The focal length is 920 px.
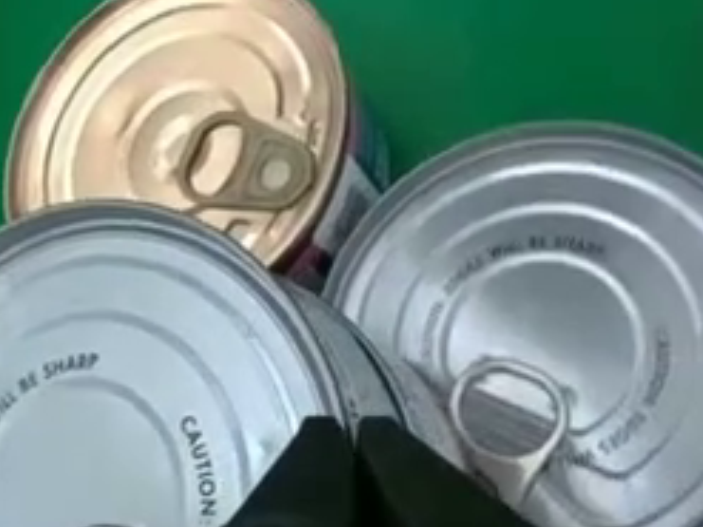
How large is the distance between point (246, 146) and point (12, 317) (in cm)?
7.6

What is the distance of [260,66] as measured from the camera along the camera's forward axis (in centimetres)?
20.1

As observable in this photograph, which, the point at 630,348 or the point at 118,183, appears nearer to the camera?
the point at 630,348

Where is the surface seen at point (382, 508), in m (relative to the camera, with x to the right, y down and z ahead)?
(0.003, 0.022, 0.083)

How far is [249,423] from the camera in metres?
0.117

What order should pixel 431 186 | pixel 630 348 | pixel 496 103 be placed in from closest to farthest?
pixel 630 348 → pixel 431 186 → pixel 496 103

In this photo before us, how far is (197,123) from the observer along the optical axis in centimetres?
20.3

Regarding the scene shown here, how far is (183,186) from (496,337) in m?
0.073

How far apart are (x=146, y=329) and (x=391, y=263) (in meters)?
0.070

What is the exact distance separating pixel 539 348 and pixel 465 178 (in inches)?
1.47

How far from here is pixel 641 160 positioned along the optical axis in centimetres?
17.5

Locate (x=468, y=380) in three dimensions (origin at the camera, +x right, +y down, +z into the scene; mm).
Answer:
(21, 22, 172)

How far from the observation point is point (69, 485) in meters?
0.124

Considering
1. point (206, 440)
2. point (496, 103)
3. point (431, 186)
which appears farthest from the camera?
point (496, 103)

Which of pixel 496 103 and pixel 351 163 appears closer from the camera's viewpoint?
pixel 351 163

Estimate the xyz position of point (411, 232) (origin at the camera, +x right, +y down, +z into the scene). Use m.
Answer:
(0.011, -0.006, 0.187)

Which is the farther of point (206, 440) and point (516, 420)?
point (516, 420)

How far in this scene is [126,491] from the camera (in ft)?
0.396

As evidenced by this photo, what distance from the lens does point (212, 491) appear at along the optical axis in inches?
4.59

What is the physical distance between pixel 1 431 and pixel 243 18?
113 millimetres

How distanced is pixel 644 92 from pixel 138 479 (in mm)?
147

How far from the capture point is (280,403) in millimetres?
116

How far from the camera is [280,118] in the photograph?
0.196 metres
